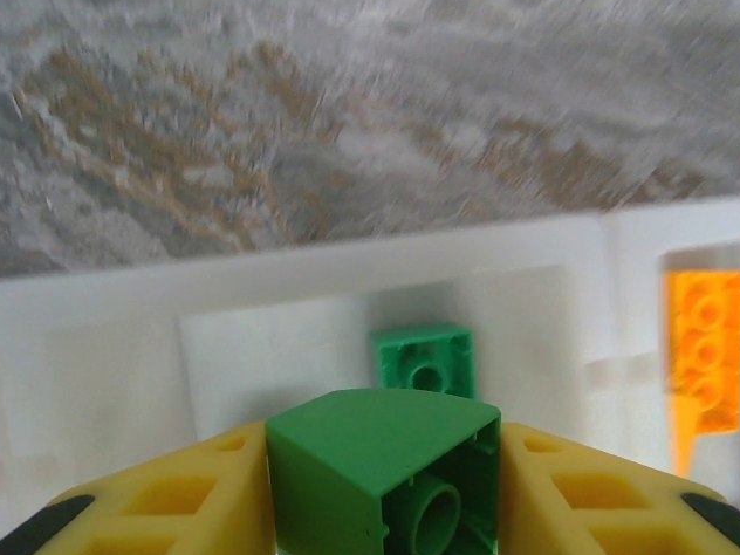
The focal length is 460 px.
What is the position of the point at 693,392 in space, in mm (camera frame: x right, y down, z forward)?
(123, 44, 171)

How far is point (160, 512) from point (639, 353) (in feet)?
0.320

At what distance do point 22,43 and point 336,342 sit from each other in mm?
142

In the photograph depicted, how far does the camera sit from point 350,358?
0.166 meters

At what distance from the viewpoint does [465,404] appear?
0.291ft

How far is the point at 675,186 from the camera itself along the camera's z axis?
18.4 centimetres

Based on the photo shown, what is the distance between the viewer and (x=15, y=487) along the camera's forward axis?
0.082m

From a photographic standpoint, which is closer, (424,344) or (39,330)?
(39,330)

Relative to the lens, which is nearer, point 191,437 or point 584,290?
point 584,290

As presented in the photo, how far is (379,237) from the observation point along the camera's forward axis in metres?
0.169

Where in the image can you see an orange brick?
(704,348)

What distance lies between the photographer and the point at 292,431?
0.081 metres

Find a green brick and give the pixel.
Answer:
(374, 458)

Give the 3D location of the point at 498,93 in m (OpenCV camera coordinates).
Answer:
(0.048, -0.070, 0.172)

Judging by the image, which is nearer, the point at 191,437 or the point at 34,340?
the point at 34,340

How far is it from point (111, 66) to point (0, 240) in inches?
2.69

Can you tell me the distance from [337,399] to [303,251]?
0.101ft

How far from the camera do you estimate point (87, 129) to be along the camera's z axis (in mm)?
153

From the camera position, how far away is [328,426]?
3.22 inches
